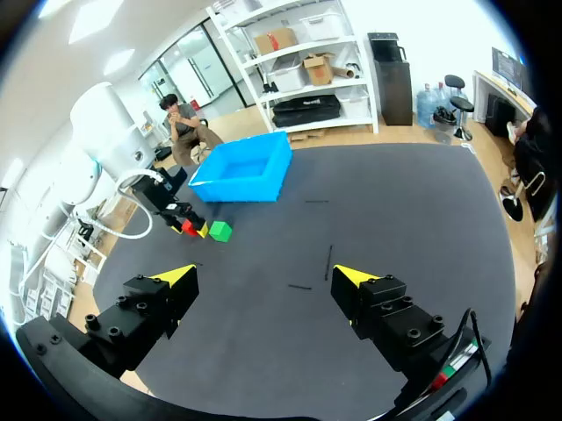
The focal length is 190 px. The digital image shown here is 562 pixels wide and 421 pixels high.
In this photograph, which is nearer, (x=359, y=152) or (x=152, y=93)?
(x=359, y=152)

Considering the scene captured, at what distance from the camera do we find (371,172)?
0.338 meters

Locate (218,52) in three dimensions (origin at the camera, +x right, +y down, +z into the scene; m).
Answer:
(-1.030, -2.980, 2.617)

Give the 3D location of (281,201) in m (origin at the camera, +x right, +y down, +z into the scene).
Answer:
(0.021, -0.006, 0.381)

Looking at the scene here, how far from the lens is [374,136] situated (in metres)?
1.504

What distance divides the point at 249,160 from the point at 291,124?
59.79 inches

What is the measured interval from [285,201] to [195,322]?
29.7 centimetres

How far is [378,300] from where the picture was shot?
2.46 inches

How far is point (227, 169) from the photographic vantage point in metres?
0.537

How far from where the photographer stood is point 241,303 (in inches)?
10.48

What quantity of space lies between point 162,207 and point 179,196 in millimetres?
272

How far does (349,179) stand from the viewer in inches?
13.77

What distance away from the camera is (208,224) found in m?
0.421

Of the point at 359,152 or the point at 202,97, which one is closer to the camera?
the point at 359,152

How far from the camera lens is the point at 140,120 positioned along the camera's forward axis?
12.780 ft

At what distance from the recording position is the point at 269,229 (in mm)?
347

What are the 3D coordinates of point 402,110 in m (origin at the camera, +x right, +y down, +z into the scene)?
(1.300, -0.925, 1.322)

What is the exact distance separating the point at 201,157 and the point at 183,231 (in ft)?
7.893

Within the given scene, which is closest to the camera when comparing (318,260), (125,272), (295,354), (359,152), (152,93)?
(295,354)

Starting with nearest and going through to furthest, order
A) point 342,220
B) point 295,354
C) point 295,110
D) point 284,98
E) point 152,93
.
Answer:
point 295,354, point 342,220, point 295,110, point 284,98, point 152,93

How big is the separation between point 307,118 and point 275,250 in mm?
1733

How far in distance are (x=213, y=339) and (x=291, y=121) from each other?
1.924 m
